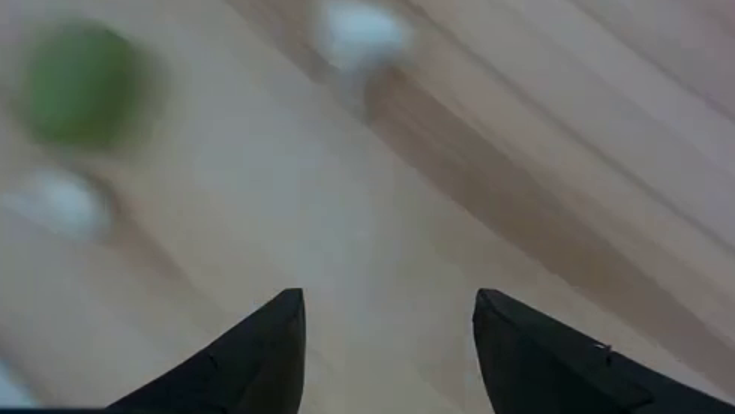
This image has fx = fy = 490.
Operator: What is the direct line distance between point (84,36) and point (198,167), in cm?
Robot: 7.2 cm
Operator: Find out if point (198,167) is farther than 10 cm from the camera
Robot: yep
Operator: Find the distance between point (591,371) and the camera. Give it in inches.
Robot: 2.7 in
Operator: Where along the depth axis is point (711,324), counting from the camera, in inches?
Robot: 7.3 in
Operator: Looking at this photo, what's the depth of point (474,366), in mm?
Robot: 204 mm
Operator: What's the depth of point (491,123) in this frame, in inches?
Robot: 8.0 in
